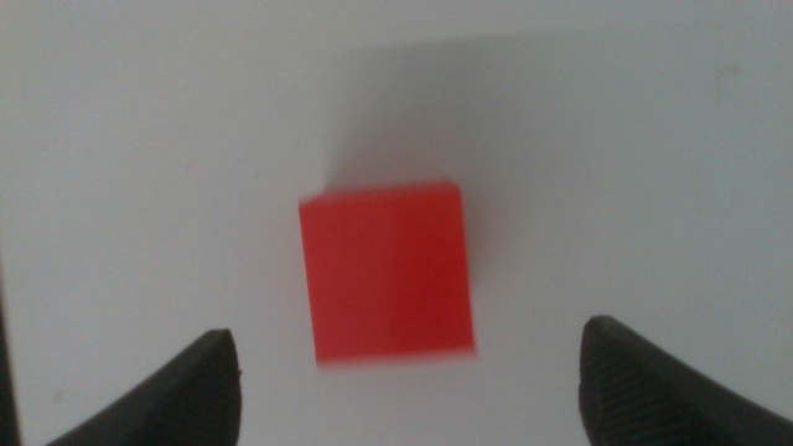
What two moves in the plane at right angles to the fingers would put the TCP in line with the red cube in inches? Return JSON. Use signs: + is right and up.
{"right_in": -0.3, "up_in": 0.4}
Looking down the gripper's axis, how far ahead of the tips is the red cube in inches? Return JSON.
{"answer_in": 2.1}
